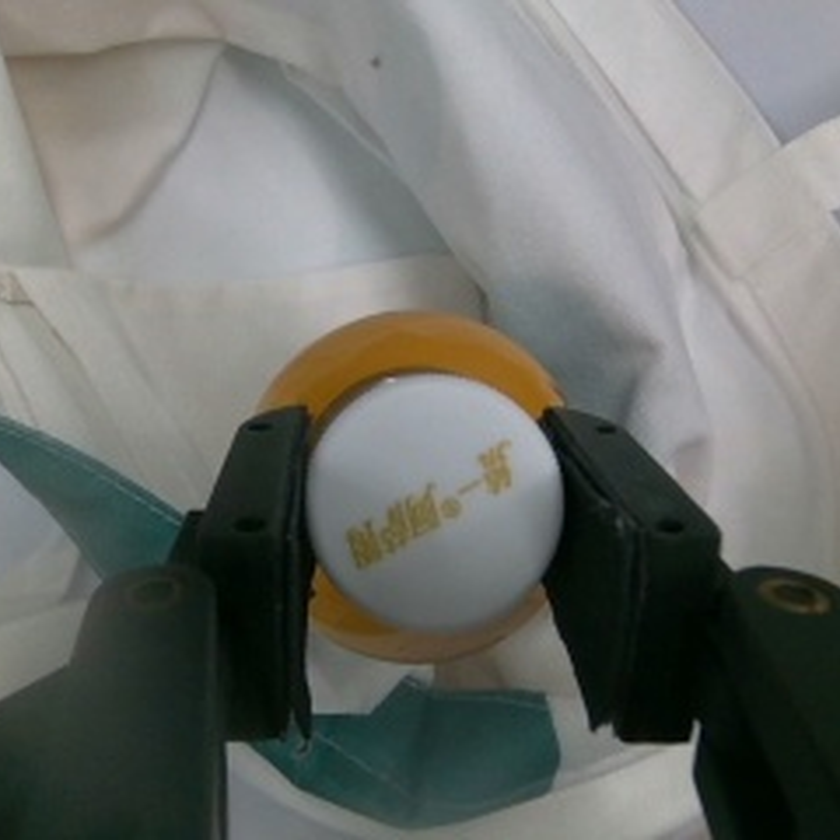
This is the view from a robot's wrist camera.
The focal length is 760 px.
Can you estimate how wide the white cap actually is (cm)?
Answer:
About 3.0 cm
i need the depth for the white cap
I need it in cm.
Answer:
About 8.8 cm
